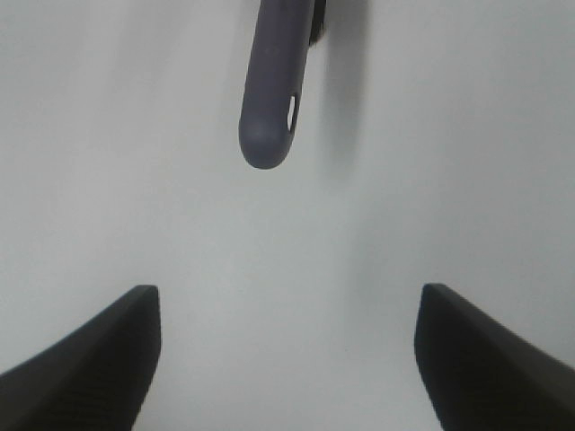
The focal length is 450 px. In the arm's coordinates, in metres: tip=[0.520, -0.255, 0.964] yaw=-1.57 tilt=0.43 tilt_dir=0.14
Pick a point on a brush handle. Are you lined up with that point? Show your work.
Brush handle: at (276, 67)
Spot straight below the gripper: (299, 259)
Error right in the image ≈ -0.011 m
Error up in the image ≈ 0.105 m
Image right, in the arm's axes = (cos(yaw), sin(yaw)) = (cos(-1.57), sin(-1.57)) = (0.001, -1.000)
Image up, in the arm's axes = (-sin(yaw), cos(yaw)) = (1.000, 0.001)
Move = error right × image right + error up × image up = -0.011 × (0.001, -1.000) + 0.105 × (1.000, 0.001) = (0.105, 0.011) m
Target = tip + move = (0.520, -0.255) + (0.105, 0.011) = (0.625, -0.244) m
Distance to move = √(0.105² + 0.011²) = 0.106 m
Lined up (within 0.02 m)? 0.106 ≥ 0.02, so no
